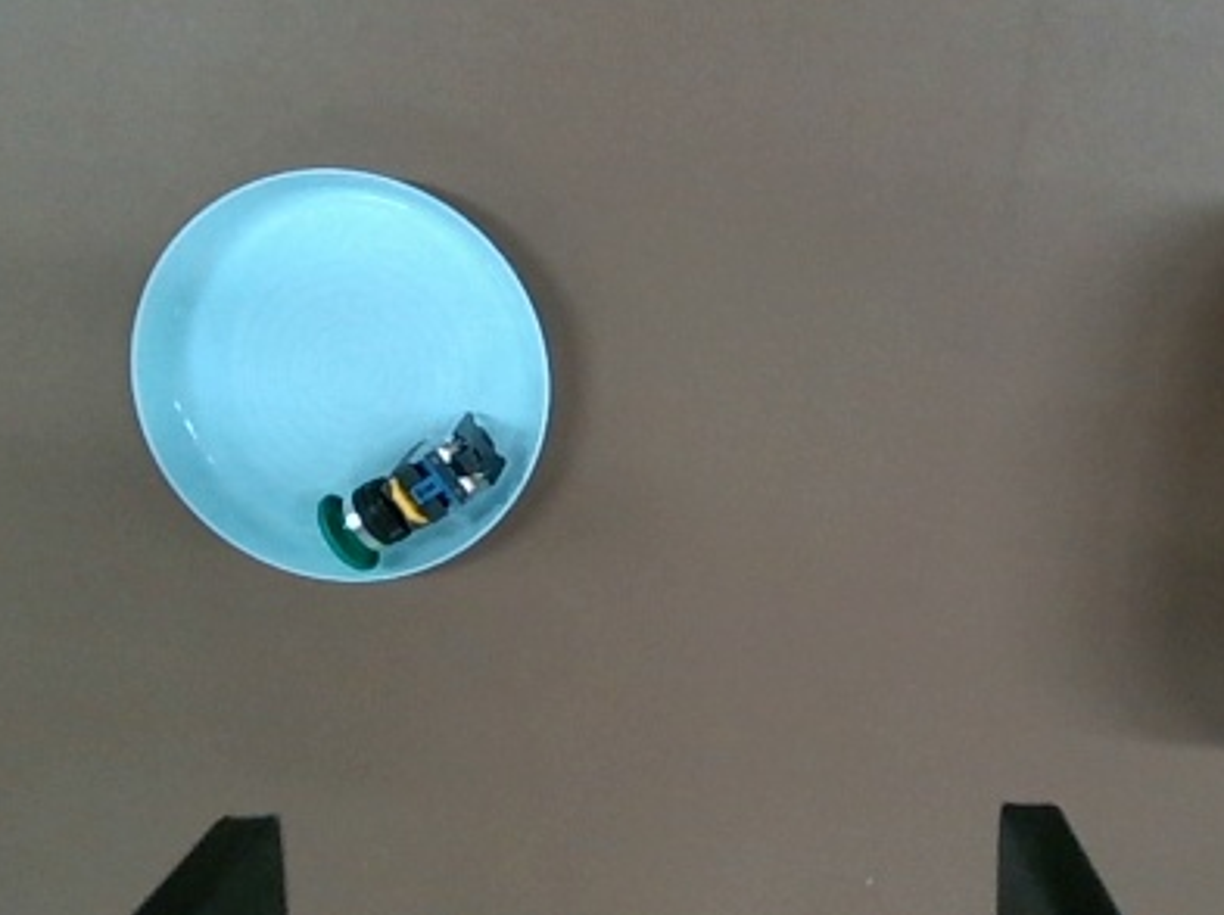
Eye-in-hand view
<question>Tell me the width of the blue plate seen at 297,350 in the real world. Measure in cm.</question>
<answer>18.5 cm</answer>
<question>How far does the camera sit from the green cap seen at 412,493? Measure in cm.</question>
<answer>50.8 cm</answer>
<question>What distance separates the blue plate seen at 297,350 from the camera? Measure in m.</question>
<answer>0.540 m</answer>
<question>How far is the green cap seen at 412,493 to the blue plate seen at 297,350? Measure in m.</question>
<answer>0.091 m</answer>
